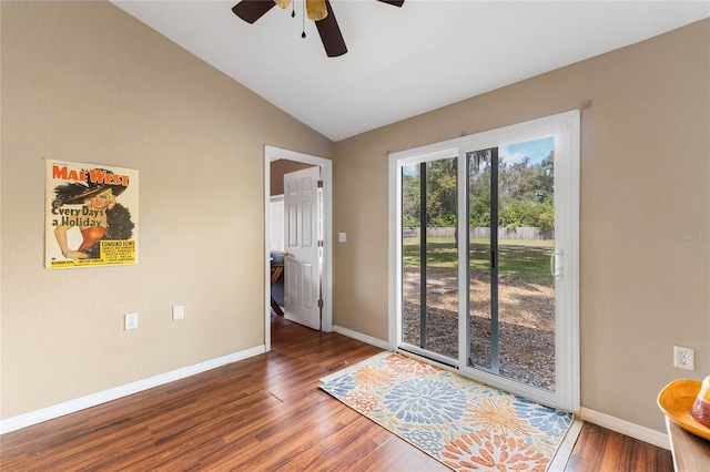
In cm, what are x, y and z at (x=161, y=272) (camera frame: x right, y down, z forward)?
(-162, 30, 256)

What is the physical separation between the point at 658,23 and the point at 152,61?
3469 mm

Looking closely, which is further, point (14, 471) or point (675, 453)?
point (14, 471)

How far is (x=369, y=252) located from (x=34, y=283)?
8.88 ft

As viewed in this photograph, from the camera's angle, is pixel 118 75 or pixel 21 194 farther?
pixel 118 75

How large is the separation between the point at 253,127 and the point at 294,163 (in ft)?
4.94

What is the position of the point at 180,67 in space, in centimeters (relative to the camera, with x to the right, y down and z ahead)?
(-152, -147, 265)

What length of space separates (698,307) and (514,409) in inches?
48.3

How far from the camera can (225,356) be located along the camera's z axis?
2.94 m

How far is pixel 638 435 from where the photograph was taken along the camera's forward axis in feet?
6.07

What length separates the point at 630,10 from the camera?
1.68m

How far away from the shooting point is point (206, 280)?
282 cm

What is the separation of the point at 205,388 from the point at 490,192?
2848mm

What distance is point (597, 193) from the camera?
78.9 inches

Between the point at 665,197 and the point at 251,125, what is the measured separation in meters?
3.26

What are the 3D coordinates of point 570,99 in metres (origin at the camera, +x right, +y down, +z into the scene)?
(1.48, -0.94, 2.10)

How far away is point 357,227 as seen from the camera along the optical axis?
3.59 metres

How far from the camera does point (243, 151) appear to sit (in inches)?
120

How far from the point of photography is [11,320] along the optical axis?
1958 millimetres

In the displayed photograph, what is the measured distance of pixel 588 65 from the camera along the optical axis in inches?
79.7

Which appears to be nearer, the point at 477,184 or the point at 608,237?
the point at 608,237

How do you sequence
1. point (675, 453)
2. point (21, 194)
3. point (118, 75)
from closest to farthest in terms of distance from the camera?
point (675, 453), point (21, 194), point (118, 75)

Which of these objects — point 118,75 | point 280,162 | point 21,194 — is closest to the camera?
point 21,194
